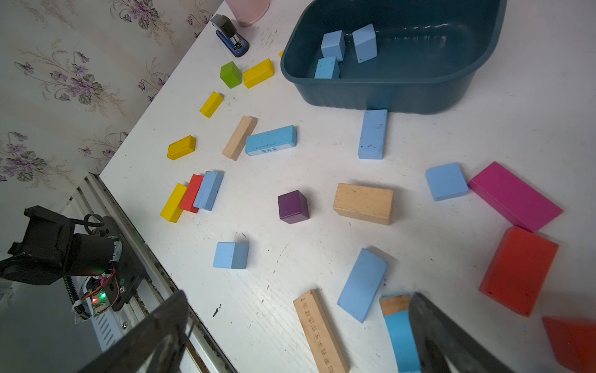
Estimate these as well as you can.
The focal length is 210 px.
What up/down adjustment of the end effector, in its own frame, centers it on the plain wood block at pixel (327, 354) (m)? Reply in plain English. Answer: The gripper's vertical error to the plain wood block at pixel (327, 354), expressed in its own frame, is 0.140 metres down.
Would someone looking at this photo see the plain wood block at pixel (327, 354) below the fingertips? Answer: Yes.
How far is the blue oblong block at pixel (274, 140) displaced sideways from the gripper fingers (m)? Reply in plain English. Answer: The horizontal offset in the image from the tool tip to the blue oblong block at pixel (274, 140) is 0.041 metres left.
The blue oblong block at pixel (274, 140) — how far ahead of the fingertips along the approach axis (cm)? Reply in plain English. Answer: Looking down the gripper's axis, the fingertips are behind the blue oblong block at pixel (274, 140) by 25.7 centimetres.
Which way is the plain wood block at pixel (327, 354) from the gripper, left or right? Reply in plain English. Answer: To line up with the plain wood block at pixel (327, 354), the gripper must shift right.
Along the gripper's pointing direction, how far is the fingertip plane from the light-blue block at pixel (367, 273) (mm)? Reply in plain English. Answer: Along the gripper's pointing direction, the light-blue block at pixel (367, 273) lies ahead of the fingertips by 91 millimetres.
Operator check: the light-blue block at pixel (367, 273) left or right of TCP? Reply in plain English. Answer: The lateral correction needed for the light-blue block at pixel (367, 273) is to the right.
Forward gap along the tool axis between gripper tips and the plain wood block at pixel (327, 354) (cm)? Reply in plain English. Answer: In the pointing direction, the distance still to close between the jaws and the plain wood block at pixel (327, 354) is 5.1 centimetres.
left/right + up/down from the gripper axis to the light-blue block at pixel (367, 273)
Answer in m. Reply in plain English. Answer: The alignment correction needed for the light-blue block at pixel (367, 273) in the gripper's frame is 0.068 metres right and 0.083 metres down.
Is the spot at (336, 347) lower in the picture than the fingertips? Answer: Yes.
